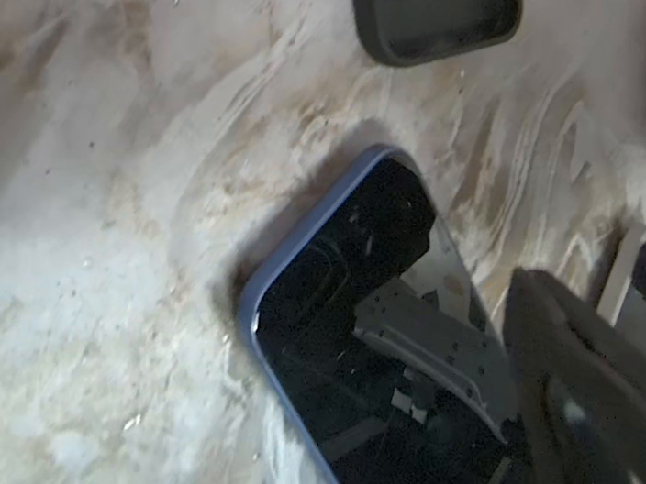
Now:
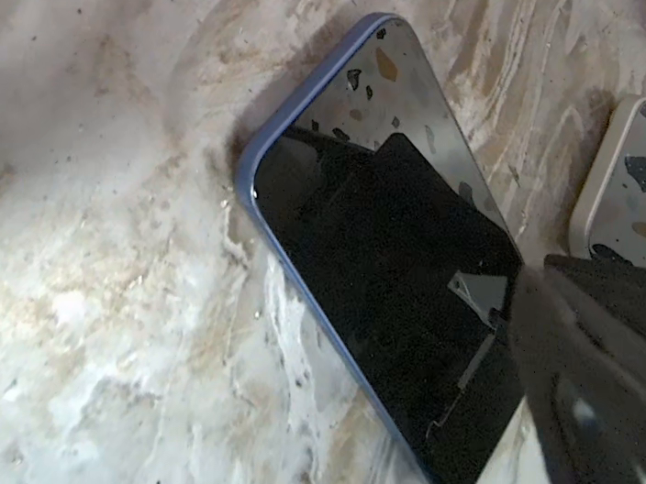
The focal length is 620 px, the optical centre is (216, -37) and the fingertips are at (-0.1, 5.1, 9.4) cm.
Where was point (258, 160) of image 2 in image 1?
[261, 294]
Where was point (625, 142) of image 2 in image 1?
[636, 269]
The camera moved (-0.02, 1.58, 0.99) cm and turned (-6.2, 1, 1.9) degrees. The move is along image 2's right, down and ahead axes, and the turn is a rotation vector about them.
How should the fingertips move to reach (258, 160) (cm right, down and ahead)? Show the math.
Same point in image 1: (261, 294)
Lens distortion: small, but non-square pixels can throw off triangulation
Estimated depth ≈ 16.2 cm
Right of the camera ≈ 1.1 cm
Down from the camera ≈ 4.8 cm
From the fingertips = (right, down, depth) - fingertips = (1.1, 4.8, 16.2) - (-0.1, 5.1, 9.4) = (1.2, -0.3, 6.8) cm
Between the fingers? no
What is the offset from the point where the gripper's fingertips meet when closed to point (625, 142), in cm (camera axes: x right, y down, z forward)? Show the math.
Same point in image 1: (636, 269)
Lens distortion: small, but non-square pixels can throw off triangulation
Estimated depth ≈ 24.9 cm
Right of the camera ≈ 16.5 cm
Down from the camera ≈ 6.7 cm
From the fingertips = (right, down, depth) - fingertips = (16.5, 6.7, 24.9) - (-0.1, 5.1, 9.4) = (16.6, 1.6, 15.5) cm
Between the fingers? no
